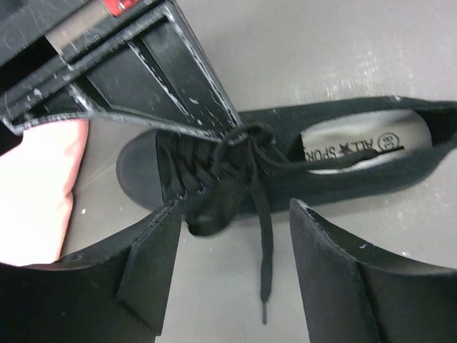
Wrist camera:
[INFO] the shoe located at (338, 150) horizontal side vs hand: right
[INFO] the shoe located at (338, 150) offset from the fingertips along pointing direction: 6.1 cm
